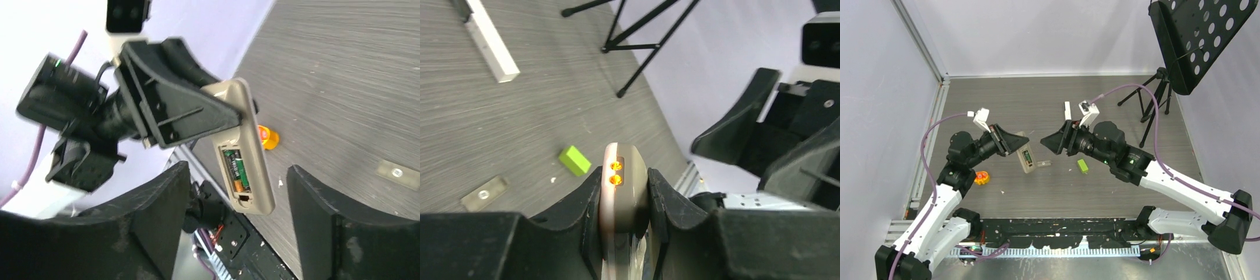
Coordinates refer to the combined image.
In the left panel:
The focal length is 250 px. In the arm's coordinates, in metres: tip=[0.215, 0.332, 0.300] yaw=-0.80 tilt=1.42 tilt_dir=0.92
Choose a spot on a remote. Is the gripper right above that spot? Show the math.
Remote: pixel (246, 125)
Going straight down, the gripper lands at: (390, 225)
Offset right in the image ~ -0.026 m
Offset up in the image ~ 0.056 m
Image right, in the arm's axes = (cos(yaw), sin(yaw)) = (cos(-0.80), sin(-0.80)) = (0.697, -0.717)
Image up, in the arm's axes = (-sin(yaw), cos(yaw)) = (0.717, 0.697)
Move = offset right * image right + offset up * image up = -0.026 * (0.697, -0.717) + 0.056 * (0.717, 0.697) = (0.022, 0.058) m
New position = tip + move = (0.215, 0.332) + (0.022, 0.058) = (0.237, 0.390) m
Length of the move = sqrt(0.022**2 + 0.058**2) = 0.062 m
Lined up (within 0.02 m)? 0.062 >= 0.02, so no
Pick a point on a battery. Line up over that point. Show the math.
Battery: pixel (234, 168)
Going straight down, the gripper lands at: (390, 225)
Offset right in the image ~ -0.058 m
Offset up in the image ~ 0.032 m
Image right, in the arm's axes = (cos(yaw), sin(yaw)) = (cos(-0.80), sin(-0.80)) = (0.697, -0.717)
Image up, in the arm's axes = (-sin(yaw), cos(yaw)) = (0.717, 0.697)
Move = offset right * image right + offset up * image up = -0.058 * (0.697, -0.717) + 0.032 * (0.717, 0.697) = (-0.017, 0.064) m
New position = tip + move = (0.215, 0.332) + (-0.017, 0.064) = (0.198, 0.396) m
Length of the move = sqrt((-0.017)**2 + 0.064**2) = 0.066 m
Lined up to begin with (within 0.02 m)? 0.066 >= 0.02, so no
